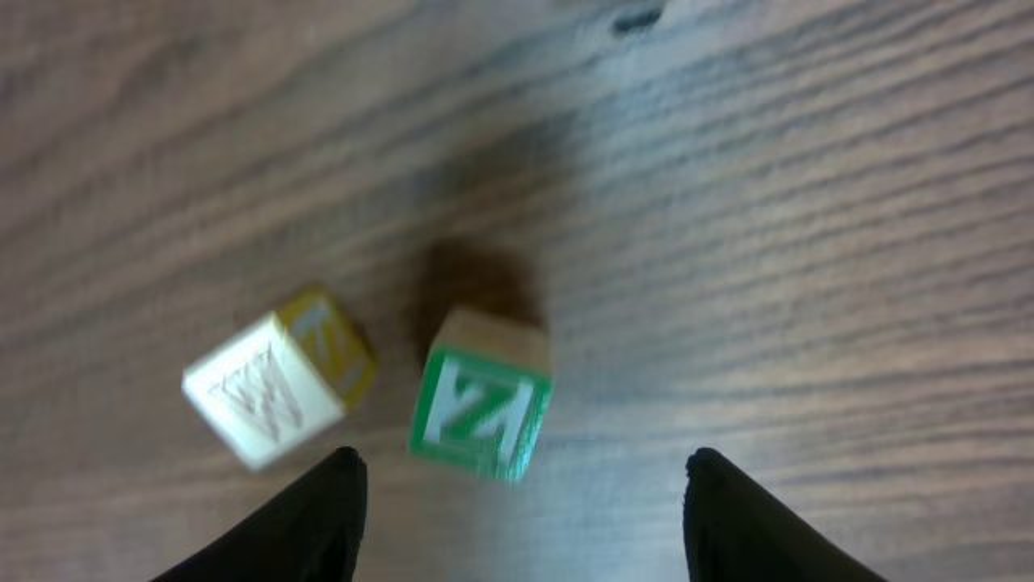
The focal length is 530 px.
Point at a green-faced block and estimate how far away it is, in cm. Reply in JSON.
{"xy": [487, 390], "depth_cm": 12.4}
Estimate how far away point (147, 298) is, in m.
0.154
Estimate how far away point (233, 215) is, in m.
0.147
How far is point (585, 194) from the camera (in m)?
0.142
